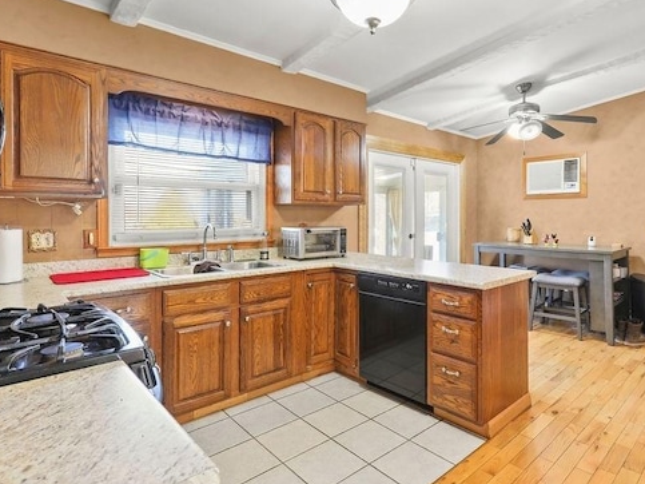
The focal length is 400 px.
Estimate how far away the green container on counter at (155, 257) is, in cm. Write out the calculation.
Edge pixels: (138, 258), (169, 258)
Real size ≈ 21.2 cm
Size in pixels = 169 - 138 = 31 px
Distance from the camera = focal length * real size / size in pixels = 400 * 21.2 / 31 = 273.5 cm
